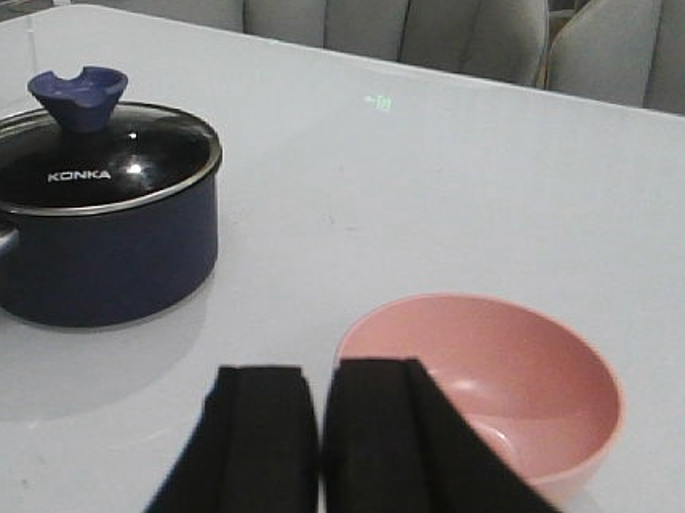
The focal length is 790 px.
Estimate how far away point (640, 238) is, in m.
0.609
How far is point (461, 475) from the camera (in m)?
0.084
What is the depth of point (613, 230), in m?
0.622
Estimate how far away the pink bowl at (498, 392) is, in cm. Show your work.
Real size ≈ 13.0 cm
Edges: (391, 302), (609, 445)
Size in pixels = √((609 − 391)² + (445 − 302)²) = 261 px
Distance = focal length × real size / size in pixels = 790 × 13.0 / 261 = 39.3 cm
